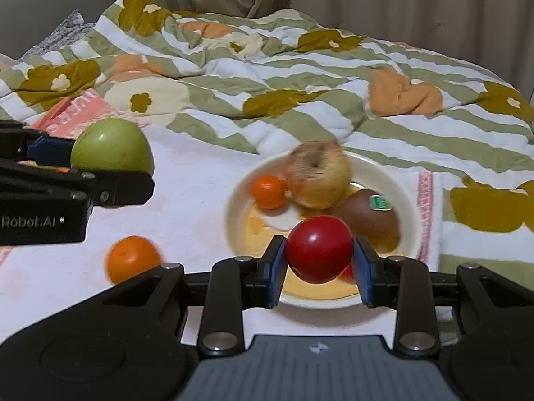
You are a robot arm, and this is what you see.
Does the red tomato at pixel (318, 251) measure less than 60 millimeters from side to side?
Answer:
yes
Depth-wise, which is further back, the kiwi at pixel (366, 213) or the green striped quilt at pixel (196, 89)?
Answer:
the green striped quilt
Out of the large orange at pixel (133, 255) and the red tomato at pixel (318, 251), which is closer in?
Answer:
the red tomato
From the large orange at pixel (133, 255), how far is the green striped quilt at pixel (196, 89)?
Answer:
about 692 millimeters
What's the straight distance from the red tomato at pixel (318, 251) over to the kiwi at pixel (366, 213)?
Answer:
about 196 millimeters
